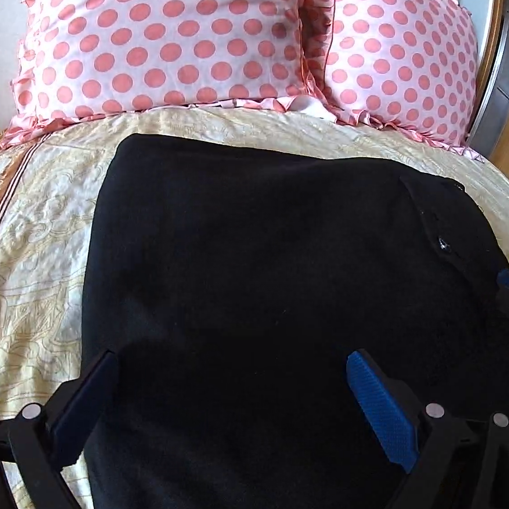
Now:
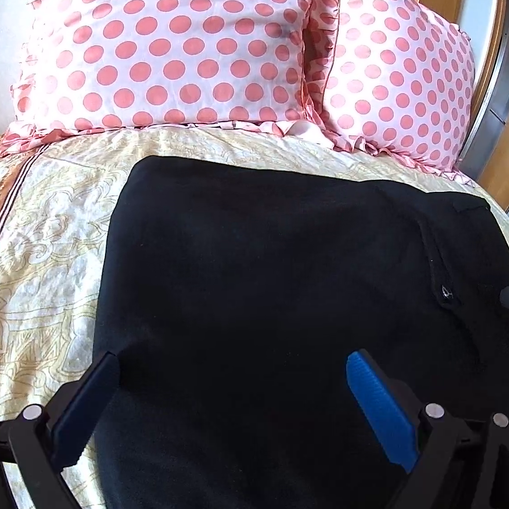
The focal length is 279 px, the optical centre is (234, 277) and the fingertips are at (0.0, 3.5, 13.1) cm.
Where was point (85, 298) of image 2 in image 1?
[80, 270]
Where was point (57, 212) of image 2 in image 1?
[57, 193]
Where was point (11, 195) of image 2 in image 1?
[14, 182]
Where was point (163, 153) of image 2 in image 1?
[163, 132]
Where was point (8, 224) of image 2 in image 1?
[10, 208]
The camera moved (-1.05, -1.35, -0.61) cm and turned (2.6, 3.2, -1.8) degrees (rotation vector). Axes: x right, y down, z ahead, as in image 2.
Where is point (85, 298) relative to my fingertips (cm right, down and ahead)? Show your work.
Same point in image 1: (80, 270)
Lens distortion: large, but it mostly cancels out here
With the camera's turn undone = (80, 270) rotated by (-2.6, -3.2, 1.8) degrees = (59, 277)
Disparity in x = 59 - 85 = -26 px
Pixels from centre = 59 - 234 = -175 px
Depth = (focal length * move right - pixels from centre * move ahead) / disparity = (279 * (-1.05) - (-175) * (-0.61)) / (-26) = (-292.95 - 106.75) / (-26) = -399.7 / (-26) = 15.4 cm
Right of the camera ≈ -9.2 cm
Down from the camera ≈ 1.3 cm
Offset = (right, down, depth) - fingertips = (-9.2, 1.3, 15.4) - (0.0, 3.5, 13.1) = (-9.2, -2.2, 2.3) cm
Between the fingers? no
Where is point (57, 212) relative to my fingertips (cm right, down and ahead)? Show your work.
Same point in image 1: (57, 193)
Lens distortion: too large to triangulate
Depth by eye ≈ 19.7 cm
Right of the camera ≈ -15.0 cm
Down from the camera ≈ -5.6 cm
Offset = (right, down, depth) - fingertips = (-15.0, -5.6, 19.7) - (0.0, 3.5, 13.1) = (-15.0, -9.1, 6.6) cm
Between the fingers? no
